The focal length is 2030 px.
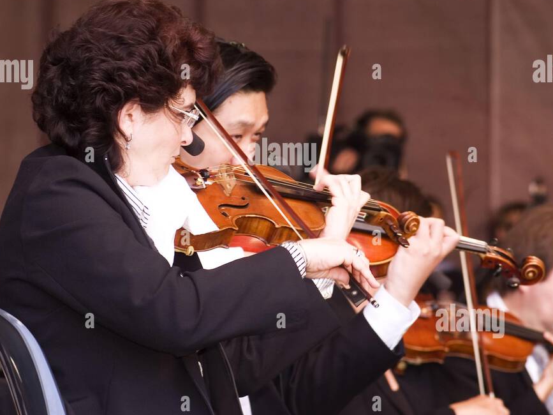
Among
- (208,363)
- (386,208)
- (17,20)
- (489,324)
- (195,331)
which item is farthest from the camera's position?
(17,20)

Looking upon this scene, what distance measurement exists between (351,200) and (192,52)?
537mm

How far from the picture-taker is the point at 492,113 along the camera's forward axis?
28.6 feet

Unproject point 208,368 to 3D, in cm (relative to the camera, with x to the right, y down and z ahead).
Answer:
(-11, 26, 330)

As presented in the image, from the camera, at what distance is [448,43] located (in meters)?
8.68

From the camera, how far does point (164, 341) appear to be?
9.11 ft

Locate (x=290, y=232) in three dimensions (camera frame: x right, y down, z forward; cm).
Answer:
(3, 5, 377)

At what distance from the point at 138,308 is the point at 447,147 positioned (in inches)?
236

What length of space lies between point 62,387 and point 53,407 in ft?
0.62

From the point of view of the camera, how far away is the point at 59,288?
283 centimetres

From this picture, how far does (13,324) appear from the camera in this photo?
2.75m

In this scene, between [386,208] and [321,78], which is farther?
[321,78]

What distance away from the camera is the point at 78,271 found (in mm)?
2781

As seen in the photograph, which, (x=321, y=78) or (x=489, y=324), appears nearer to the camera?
(x=489, y=324)

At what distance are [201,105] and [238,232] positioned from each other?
13.1 inches

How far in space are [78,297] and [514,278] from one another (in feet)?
5.35

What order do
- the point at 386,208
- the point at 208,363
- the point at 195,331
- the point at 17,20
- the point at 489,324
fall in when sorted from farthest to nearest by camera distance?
the point at 17,20
the point at 489,324
the point at 386,208
the point at 208,363
the point at 195,331

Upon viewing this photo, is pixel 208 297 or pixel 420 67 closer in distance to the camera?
pixel 208 297

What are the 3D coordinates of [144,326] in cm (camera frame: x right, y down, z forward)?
(-18, 16, 276)

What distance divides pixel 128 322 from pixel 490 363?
2561 mm

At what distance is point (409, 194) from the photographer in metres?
4.77

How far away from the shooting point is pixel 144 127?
3.13m

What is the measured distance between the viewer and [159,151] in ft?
10.4
